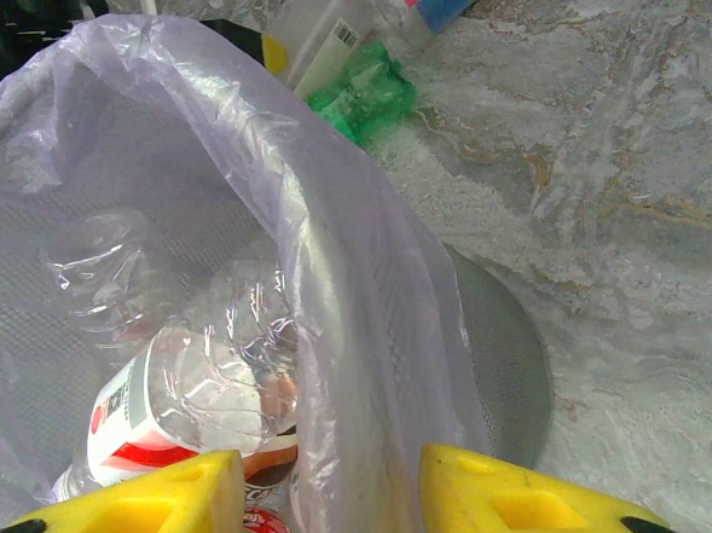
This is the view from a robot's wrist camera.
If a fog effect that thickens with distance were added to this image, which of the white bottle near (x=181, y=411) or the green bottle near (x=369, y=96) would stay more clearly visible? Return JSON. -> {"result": "the white bottle"}
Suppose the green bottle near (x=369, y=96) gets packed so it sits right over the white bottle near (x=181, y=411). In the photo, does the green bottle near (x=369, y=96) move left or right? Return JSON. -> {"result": "left"}
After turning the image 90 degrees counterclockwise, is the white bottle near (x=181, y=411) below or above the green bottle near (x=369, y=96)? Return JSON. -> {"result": "below"}
